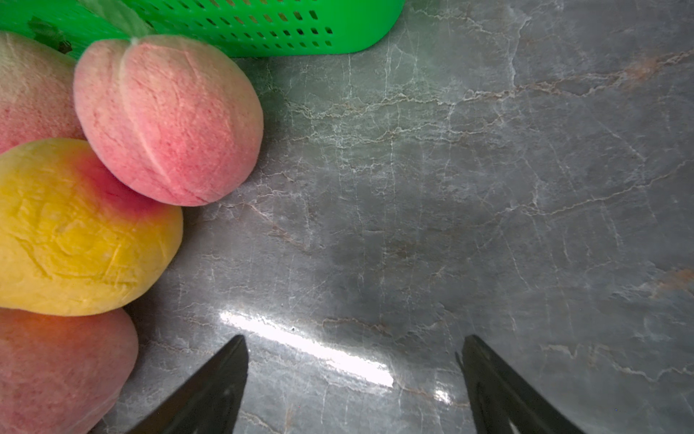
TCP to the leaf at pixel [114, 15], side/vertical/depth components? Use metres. 0.10 m left, 0.11 m up, 0.06 m forward.
